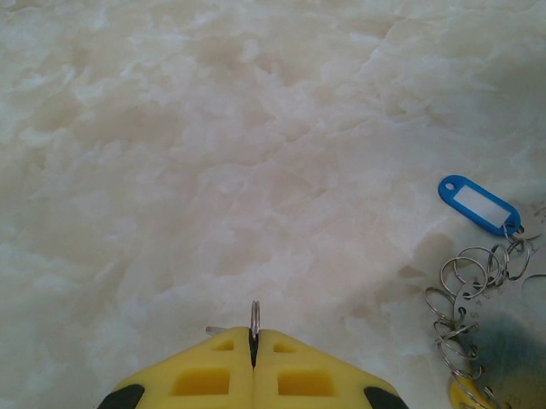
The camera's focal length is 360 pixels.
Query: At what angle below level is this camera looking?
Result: 63°.
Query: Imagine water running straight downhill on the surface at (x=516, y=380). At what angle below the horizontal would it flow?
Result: 4°.
